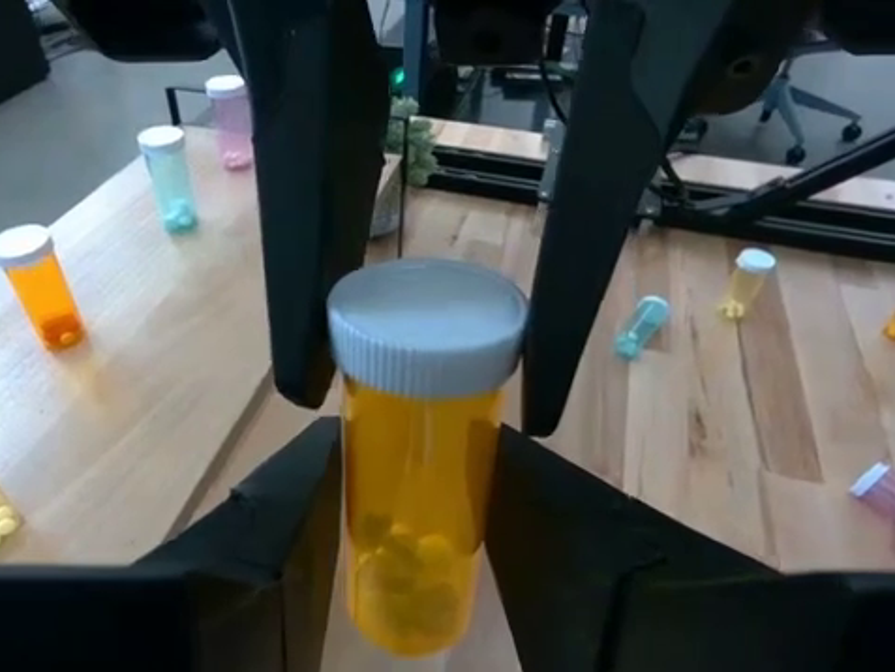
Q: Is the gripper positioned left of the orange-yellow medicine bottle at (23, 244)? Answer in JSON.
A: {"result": false}
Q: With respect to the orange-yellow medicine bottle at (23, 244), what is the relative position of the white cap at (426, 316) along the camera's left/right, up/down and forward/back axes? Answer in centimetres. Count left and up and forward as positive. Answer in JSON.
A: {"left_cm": -16.5, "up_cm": -4.1, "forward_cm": -19.3}
